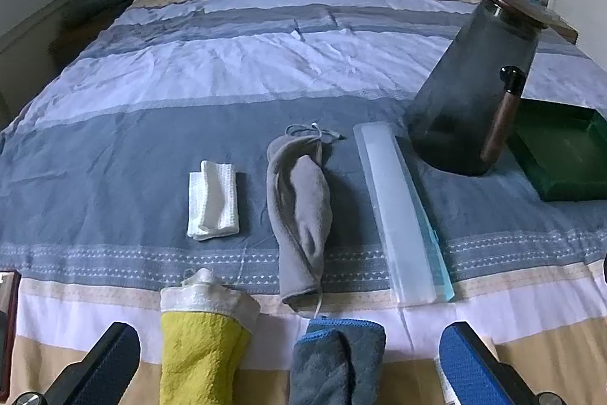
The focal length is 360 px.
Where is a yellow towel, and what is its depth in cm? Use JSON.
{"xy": [206, 320], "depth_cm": 27.5}
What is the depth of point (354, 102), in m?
0.523
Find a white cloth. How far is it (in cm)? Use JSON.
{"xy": [213, 191], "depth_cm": 39.0}
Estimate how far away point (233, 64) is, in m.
0.637
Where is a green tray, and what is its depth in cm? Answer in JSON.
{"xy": [567, 149], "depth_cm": 45.6}
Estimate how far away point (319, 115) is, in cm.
50.0
